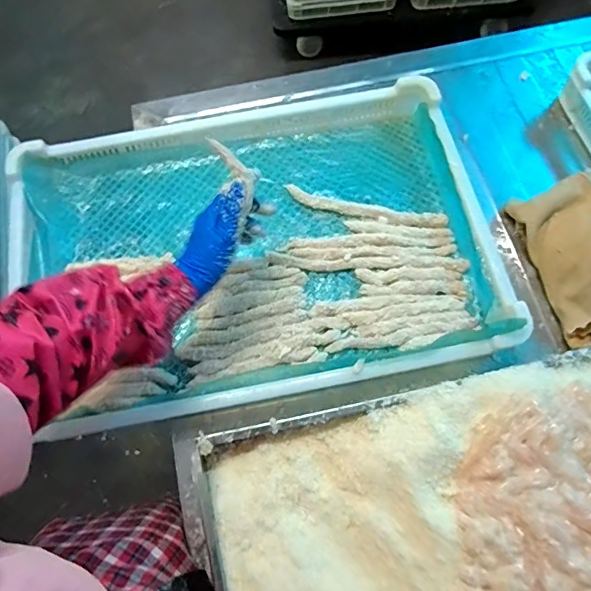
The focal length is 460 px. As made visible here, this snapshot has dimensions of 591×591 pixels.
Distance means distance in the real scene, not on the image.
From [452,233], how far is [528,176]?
17.5 centimetres

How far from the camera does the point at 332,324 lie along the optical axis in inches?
21.95

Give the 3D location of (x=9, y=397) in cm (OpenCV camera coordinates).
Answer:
(-18.4, 6.6, 28.8)

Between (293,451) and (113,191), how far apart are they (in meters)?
0.437

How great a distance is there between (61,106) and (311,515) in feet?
6.711

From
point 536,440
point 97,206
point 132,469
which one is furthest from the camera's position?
point 132,469

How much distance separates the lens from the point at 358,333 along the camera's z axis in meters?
0.556

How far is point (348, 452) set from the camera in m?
0.458

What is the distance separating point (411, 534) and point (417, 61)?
0.680m

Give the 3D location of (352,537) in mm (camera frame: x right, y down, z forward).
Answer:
(54, 233, 439)

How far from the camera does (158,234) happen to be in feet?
2.029

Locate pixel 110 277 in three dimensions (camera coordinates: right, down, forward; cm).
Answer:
(-16.2, -1.6, 39.5)

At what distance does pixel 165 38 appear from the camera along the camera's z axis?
202.0 cm

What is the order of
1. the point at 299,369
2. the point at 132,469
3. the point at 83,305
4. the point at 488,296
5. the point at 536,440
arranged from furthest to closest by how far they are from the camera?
the point at 132,469 > the point at 488,296 > the point at 299,369 > the point at 536,440 > the point at 83,305

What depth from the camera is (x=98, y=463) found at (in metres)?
1.288

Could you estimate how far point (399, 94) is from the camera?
2.146 feet

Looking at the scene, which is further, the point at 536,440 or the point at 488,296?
the point at 488,296

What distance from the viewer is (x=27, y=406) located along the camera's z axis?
12.85 inches

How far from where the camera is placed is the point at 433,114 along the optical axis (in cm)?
63.4

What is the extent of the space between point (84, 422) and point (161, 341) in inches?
6.64

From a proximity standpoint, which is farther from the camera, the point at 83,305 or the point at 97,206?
the point at 97,206

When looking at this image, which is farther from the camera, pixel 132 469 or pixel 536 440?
pixel 132 469

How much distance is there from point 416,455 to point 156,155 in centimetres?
51.6
